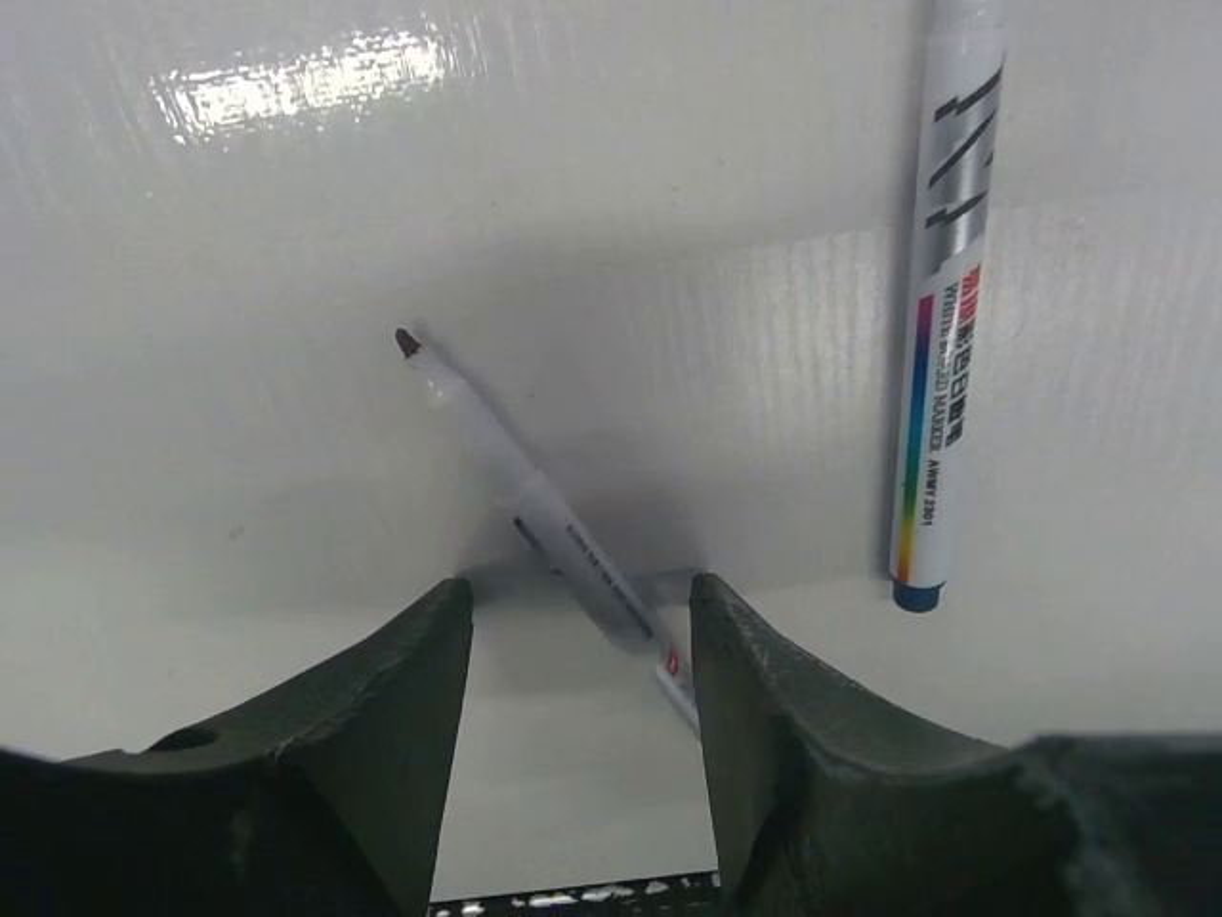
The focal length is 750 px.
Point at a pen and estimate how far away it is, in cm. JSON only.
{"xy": [965, 62], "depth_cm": 10.0}
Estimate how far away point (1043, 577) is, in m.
0.151
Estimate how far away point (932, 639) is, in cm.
15.9
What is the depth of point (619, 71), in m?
0.104
